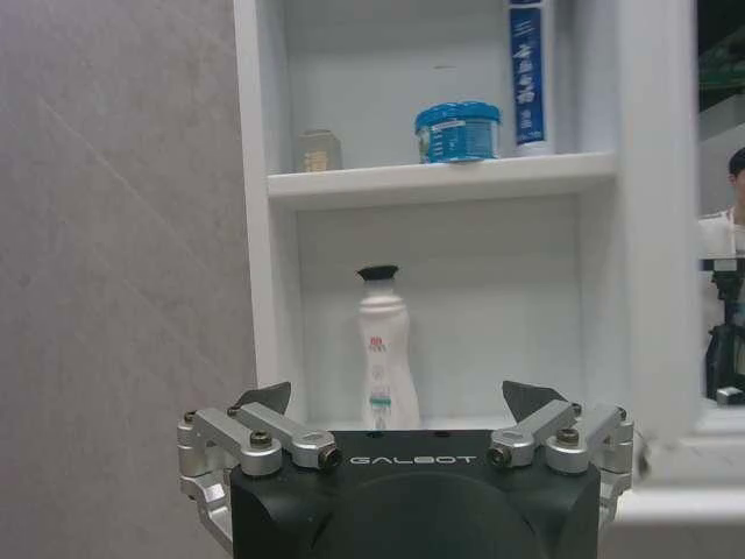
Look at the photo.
the blue jar near x=460, y=131 how wide
approximately 0.062 m
Who is nearer to the camera, the tall tube near x=526, y=70 or the blue jar near x=460, y=131?
the blue jar
So how far away from us is the black cap near x=378, y=273 in this picture?
approximately 0.375 m
